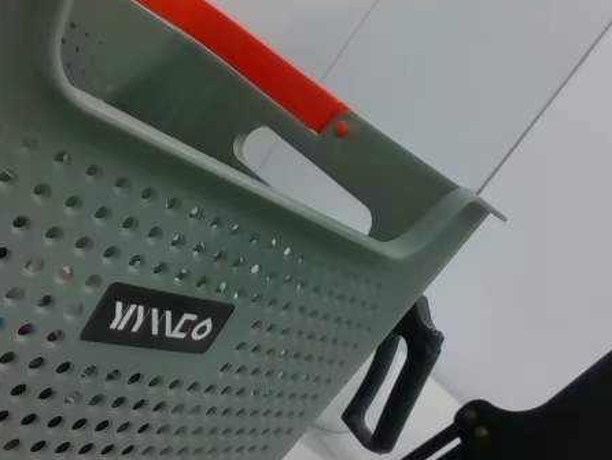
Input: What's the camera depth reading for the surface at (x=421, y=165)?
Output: roughly 436 millimetres
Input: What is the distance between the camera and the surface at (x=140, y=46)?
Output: roughly 496 millimetres
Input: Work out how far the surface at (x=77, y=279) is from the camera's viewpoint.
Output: roughly 230 millimetres
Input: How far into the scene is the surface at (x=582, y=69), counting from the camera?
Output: roughly 946 millimetres
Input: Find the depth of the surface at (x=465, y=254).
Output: roughly 983 millimetres
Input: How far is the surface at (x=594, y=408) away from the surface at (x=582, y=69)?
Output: roughly 668 millimetres
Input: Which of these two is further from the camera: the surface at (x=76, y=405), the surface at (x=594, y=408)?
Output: the surface at (x=594, y=408)
